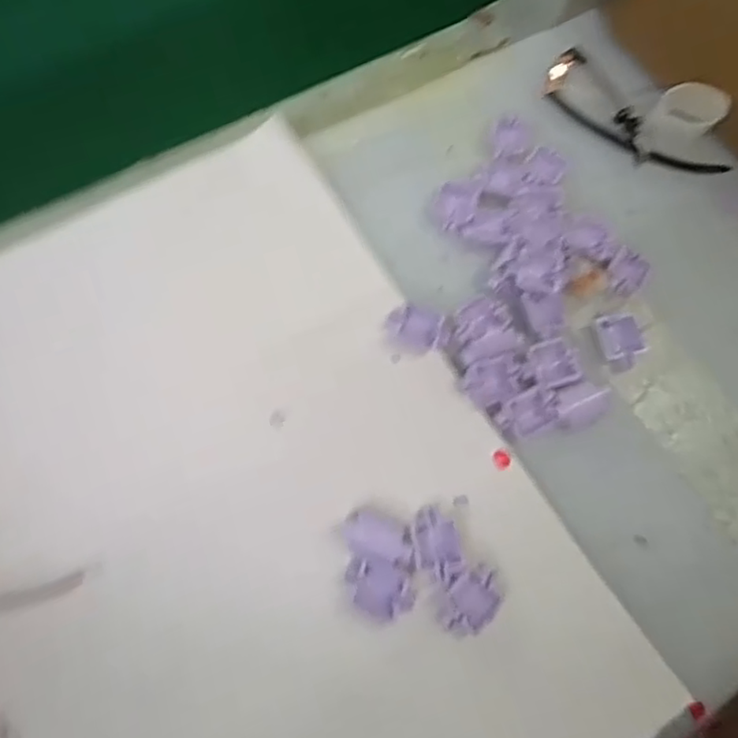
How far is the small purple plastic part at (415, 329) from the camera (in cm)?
29.7
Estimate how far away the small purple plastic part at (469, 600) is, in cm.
24.9
